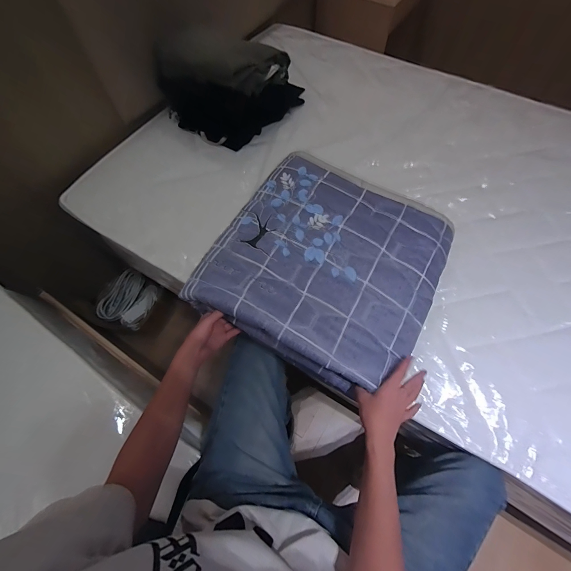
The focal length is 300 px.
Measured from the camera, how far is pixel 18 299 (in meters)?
0.705

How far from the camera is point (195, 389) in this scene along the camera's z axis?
1.011 metres

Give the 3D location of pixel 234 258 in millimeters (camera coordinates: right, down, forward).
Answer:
(-103, -54, 592)

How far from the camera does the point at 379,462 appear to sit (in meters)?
0.431

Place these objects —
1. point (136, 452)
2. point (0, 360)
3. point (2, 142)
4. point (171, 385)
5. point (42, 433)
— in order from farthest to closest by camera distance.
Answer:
1. point (2, 142)
2. point (0, 360)
3. point (42, 433)
4. point (171, 385)
5. point (136, 452)

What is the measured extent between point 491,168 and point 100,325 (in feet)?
4.414

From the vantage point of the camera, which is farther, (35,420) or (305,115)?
(305,115)

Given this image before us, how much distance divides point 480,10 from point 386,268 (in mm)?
1621

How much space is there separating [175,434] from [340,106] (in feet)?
3.444

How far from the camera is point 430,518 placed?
19.37 inches

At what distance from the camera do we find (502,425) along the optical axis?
57.8 centimetres

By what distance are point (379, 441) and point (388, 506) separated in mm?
79

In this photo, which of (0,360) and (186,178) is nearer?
(0,360)

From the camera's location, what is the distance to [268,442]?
54.2cm

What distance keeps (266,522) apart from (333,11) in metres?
1.838

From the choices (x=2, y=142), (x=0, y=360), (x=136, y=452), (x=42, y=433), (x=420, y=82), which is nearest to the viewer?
(x=136, y=452)

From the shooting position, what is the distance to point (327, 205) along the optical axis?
64.3 centimetres

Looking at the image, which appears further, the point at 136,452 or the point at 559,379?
the point at 559,379

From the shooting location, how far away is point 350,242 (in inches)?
23.96

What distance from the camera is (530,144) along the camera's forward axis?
0.845m

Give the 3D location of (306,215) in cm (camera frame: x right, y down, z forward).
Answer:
(4.5, -14.8, 63.0)

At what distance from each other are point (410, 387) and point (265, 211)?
445mm

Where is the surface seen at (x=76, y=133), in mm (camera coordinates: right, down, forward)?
(-676, -492, 958)
